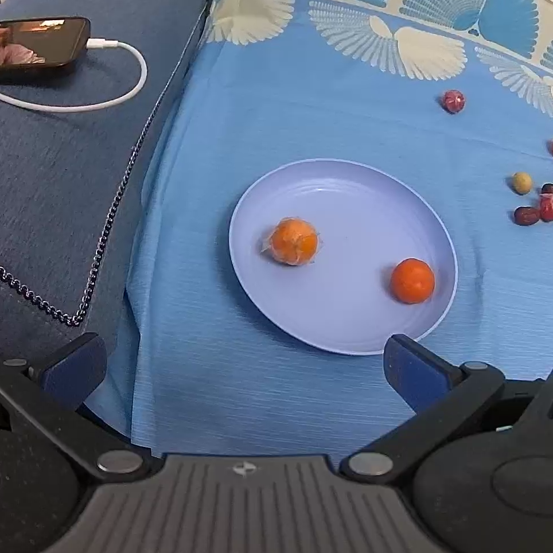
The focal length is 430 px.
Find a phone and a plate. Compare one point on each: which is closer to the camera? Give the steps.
Phone: pixel (19, 51), depth ≈ 24.1 cm
Plate: pixel (335, 302), depth ≈ 33.0 cm
Depths: 24.1 < 33.0
Closer to the camera: phone
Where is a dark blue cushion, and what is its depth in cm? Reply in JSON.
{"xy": [38, 191], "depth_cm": 23.0}
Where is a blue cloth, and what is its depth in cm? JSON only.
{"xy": [545, 295], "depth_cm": 34.7}
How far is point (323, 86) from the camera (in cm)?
52.0
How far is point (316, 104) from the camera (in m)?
0.49
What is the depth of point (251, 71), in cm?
52.6
